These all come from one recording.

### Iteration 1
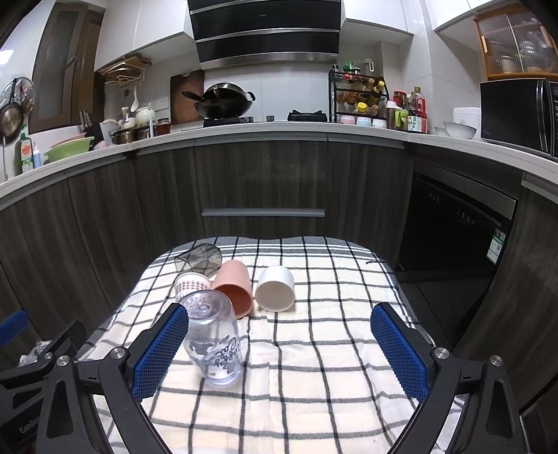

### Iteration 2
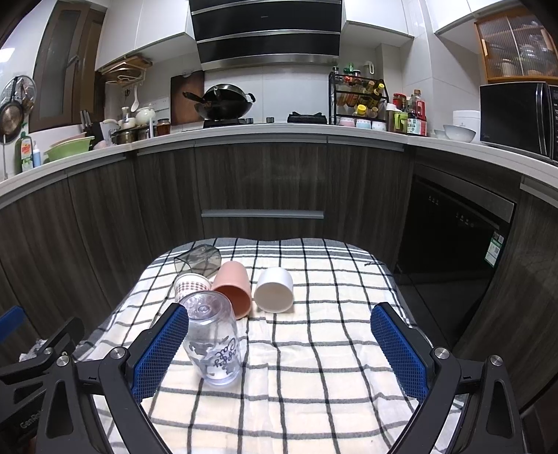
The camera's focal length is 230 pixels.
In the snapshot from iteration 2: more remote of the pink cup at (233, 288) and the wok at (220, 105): The wok
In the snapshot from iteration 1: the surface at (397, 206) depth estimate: 97.7 cm
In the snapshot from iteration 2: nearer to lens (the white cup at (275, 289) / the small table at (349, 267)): The white cup
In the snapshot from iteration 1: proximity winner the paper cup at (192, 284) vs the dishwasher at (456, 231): The paper cup
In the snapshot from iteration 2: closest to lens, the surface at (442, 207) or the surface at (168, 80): The surface at (442, 207)
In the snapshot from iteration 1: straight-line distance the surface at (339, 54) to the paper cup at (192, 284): 155.2 cm
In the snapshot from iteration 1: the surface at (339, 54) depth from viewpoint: 112.9 cm
